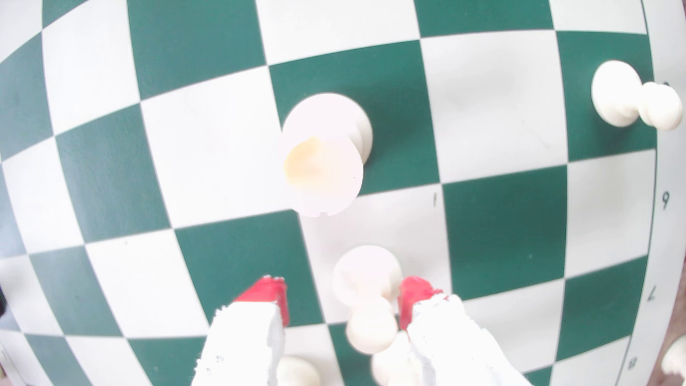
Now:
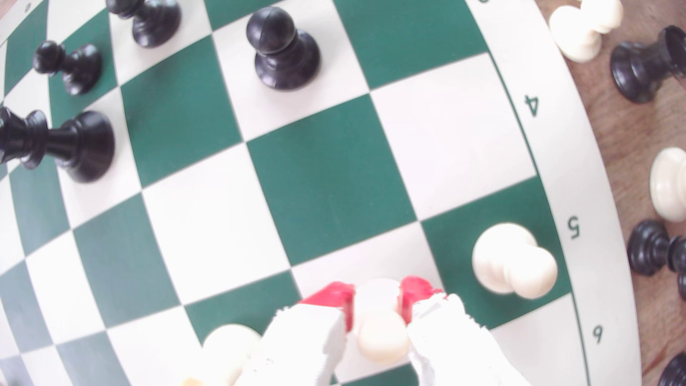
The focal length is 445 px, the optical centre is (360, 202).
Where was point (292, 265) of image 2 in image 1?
[423, 36]
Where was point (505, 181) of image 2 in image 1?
[624, 27]
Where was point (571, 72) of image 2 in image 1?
out of view
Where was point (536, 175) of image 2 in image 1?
[645, 34]
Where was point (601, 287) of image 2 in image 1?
[675, 156]
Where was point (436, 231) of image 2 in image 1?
[567, 45]
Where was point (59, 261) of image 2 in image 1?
[94, 23]
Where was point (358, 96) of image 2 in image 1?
out of view
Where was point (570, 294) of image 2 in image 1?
[654, 150]
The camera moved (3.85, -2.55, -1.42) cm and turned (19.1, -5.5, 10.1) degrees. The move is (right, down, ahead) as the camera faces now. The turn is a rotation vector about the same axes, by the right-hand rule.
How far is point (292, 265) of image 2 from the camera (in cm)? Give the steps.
Match in image 1: (423, 36)
Lens distortion: too large to triangulate
Depth ≈ 11.7 cm
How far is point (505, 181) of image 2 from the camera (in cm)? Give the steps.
Match in image 1: (624, 27)
Lens distortion: too large to triangulate
Depth ≈ 11.4 cm
